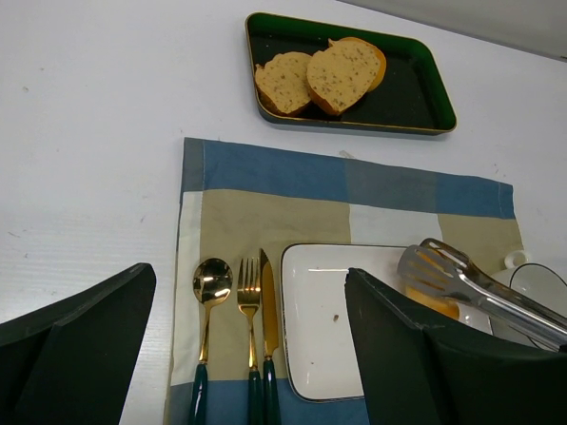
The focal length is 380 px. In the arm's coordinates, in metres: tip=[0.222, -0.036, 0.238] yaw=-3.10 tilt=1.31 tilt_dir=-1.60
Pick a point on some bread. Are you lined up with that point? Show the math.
Bread: at (280, 81)
Where the gripper would land, going straight down: (186, 343)
Offset right in the picture ≈ 0.085 m
Offset up in the picture ≈ 0.324 m
Picture right, in the arm's axes = (cos(yaw), sin(yaw)) = (cos(-3.10), sin(-3.10)) = (-0.999, -0.042)
Picture up, in the arm's axes = (-sin(yaw), cos(yaw)) = (0.042, -0.999)
Move = offset right × picture right + offset up × picture up = 0.085 × (-0.999, -0.042) + 0.324 × (0.042, -0.999) = (-0.071, -0.327) m
Goal = tip + move = (0.222, -0.036) + (-0.071, -0.327) = (0.151, -0.363) m
Distance to move = √((-0.071)² + (-0.327)²) = 0.335 m
Lined up (within 0.02 m)? 0.335 ≥ 0.02, so no
